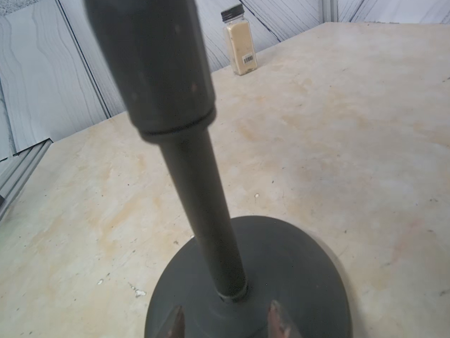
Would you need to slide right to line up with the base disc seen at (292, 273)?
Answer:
Yep.
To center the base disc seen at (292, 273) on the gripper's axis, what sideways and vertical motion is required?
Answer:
Right by 1.4 inches and down by 0.8 inches.
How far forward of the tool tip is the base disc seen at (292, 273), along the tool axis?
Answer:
1.4 inches.
